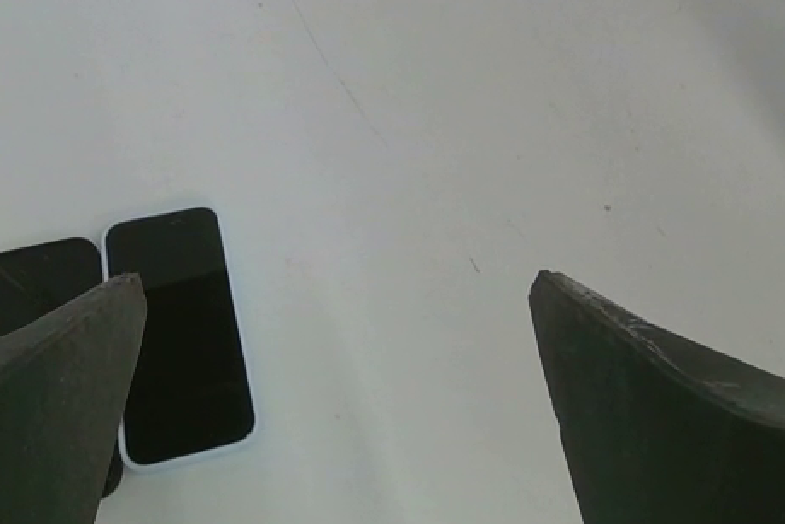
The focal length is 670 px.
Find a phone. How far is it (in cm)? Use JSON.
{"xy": [190, 400], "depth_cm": 36.5}
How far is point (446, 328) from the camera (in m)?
0.402
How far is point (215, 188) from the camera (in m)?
0.440
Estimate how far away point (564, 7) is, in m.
0.538
